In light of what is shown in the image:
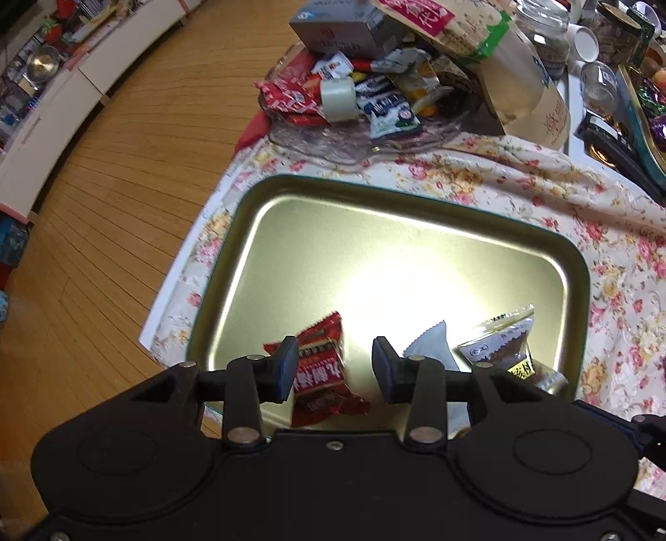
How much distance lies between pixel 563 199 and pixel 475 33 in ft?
0.531

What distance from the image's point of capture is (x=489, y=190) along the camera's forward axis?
0.258m

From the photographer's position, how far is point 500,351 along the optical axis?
18.8 centimetres

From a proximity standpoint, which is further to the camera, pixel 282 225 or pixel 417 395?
pixel 282 225

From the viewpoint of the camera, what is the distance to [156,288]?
2.175 ft

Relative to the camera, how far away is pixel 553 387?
0.165 meters

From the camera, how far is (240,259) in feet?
0.895

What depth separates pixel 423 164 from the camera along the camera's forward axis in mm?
265

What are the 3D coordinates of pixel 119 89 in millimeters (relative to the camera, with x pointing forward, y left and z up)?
(1121, 1132, 948)

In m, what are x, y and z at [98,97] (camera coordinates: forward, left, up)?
(1.036, 1.200, 0.878)

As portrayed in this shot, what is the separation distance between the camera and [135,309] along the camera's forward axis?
2.162 feet

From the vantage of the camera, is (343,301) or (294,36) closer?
(343,301)

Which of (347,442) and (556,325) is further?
(556,325)

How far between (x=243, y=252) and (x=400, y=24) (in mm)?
294

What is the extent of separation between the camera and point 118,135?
0.948 m

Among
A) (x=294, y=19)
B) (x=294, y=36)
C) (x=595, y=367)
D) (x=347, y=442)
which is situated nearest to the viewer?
(x=347, y=442)

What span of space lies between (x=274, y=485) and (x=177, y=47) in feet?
5.849

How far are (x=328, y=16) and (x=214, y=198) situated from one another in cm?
24.0

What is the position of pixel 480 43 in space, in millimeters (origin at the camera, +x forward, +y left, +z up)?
(178, -115, 182)

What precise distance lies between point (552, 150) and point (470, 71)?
107mm

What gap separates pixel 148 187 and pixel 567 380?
3.312 ft

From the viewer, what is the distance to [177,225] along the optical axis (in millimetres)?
708

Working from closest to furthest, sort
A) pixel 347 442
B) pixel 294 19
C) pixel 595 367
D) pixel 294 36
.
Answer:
1. pixel 347 442
2. pixel 595 367
3. pixel 294 19
4. pixel 294 36
